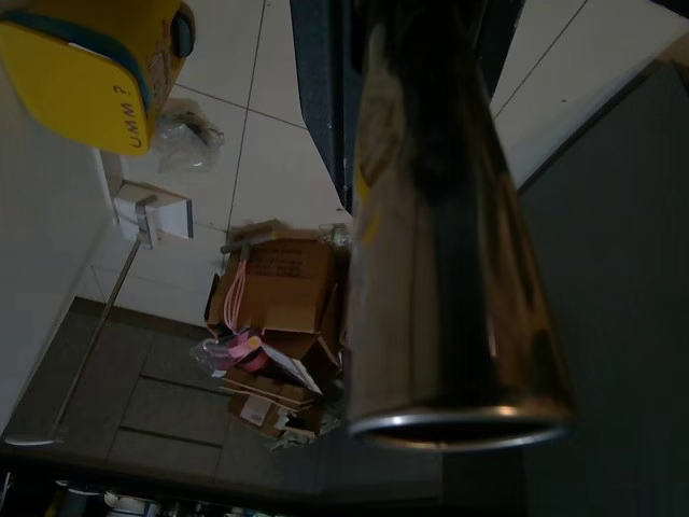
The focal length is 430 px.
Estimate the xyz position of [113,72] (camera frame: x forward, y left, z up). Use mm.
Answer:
(623, 341, 286)

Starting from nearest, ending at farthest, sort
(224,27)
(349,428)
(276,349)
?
(349,428) < (224,27) < (276,349)

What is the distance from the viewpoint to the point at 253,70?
87.6 centimetres

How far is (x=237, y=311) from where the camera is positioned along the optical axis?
1.206 metres

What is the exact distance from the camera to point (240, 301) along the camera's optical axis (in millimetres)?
1222

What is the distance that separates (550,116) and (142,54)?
77.3cm

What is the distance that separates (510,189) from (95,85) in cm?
77.0

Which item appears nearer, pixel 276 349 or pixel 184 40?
pixel 184 40

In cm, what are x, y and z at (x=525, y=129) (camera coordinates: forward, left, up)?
(90.8, -38.9, 29.2)

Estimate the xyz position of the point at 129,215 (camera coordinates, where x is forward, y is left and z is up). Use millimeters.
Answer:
(1239, 629, 147)

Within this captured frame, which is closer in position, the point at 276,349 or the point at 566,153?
the point at 566,153

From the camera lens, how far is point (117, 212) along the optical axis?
123.4cm

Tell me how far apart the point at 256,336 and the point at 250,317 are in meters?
0.068

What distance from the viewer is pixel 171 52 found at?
2.606ft

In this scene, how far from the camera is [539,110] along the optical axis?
86.6 centimetres

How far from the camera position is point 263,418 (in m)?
1.278

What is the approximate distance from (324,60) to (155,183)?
1289mm

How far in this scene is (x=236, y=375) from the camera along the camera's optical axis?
1.305 meters

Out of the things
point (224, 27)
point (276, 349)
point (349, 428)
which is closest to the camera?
point (349, 428)

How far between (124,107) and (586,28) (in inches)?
30.94

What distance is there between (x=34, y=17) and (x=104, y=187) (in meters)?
0.584

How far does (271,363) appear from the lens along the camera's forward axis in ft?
4.343
